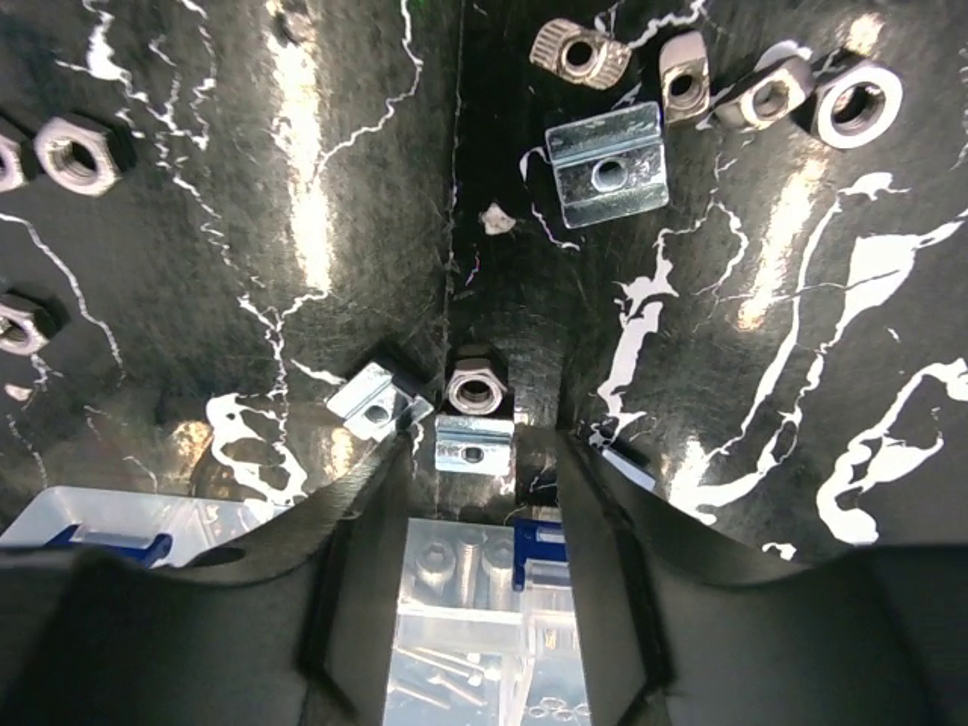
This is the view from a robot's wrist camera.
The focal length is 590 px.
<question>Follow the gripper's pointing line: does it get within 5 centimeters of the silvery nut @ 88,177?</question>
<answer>No.</answer>
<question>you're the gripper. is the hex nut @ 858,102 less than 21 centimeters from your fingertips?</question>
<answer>Yes.</answer>
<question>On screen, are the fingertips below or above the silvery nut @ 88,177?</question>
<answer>Below.</answer>
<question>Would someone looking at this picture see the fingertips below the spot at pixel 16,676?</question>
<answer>No.</answer>
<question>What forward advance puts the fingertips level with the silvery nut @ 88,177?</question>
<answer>About 0.8 inches.</answer>
